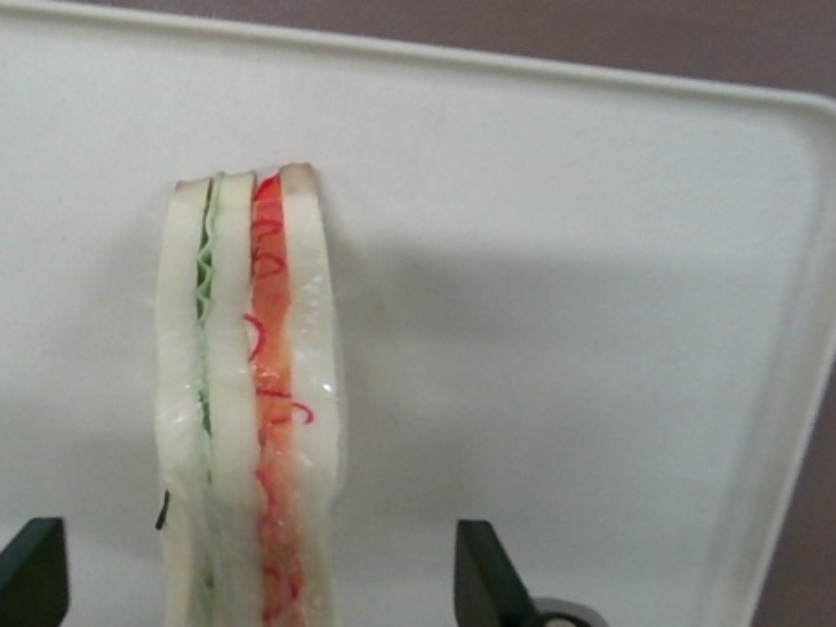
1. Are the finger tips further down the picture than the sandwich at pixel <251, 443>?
Yes.
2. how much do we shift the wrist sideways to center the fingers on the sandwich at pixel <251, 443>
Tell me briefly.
Just about 5 mm left.
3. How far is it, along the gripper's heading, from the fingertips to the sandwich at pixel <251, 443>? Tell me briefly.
21 mm or so.
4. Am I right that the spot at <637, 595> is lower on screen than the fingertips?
Yes.
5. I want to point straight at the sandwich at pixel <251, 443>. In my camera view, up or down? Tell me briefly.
Up from the camera's view.
